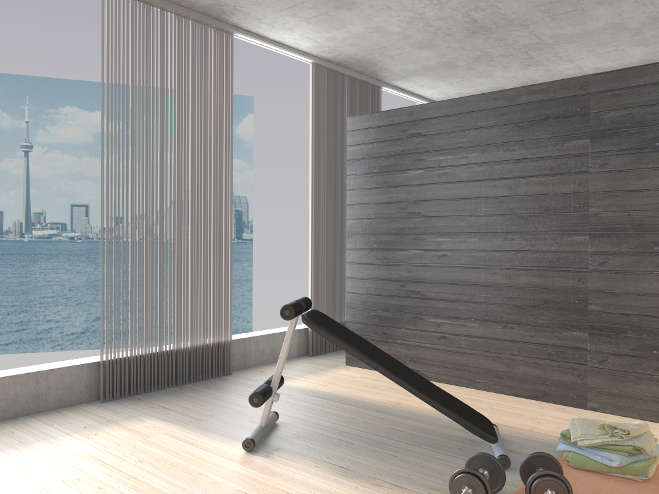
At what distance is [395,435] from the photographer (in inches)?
124

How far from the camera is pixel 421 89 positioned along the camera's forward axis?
6.34 meters

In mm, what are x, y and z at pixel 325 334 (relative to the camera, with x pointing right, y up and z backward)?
(-21, -444, -2882)

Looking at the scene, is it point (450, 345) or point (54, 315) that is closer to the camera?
point (450, 345)

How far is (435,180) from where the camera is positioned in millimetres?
4361

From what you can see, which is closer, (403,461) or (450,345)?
(403,461)

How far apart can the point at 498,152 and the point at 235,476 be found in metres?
2.76

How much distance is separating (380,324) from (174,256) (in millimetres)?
1735

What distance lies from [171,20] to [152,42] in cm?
23

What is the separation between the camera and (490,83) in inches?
240

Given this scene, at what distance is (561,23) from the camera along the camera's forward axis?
4.41 meters

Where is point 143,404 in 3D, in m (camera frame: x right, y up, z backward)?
(-1.21, -1.03, -3.71)

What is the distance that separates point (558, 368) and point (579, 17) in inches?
102

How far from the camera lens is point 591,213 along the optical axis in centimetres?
363

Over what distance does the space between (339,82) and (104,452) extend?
13.1 feet

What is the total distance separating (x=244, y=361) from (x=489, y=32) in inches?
132

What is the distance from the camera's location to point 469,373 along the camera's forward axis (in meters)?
4.18

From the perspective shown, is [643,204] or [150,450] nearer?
[150,450]

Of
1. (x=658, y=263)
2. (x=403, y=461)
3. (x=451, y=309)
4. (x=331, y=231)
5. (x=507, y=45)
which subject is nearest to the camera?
(x=403, y=461)

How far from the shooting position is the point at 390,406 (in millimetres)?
3711

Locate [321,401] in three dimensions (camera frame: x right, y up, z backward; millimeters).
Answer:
(-54, -1032, -3822)

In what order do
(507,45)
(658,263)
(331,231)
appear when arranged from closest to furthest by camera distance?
1. (658,263)
2. (507,45)
3. (331,231)

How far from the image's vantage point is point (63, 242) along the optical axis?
30786 millimetres
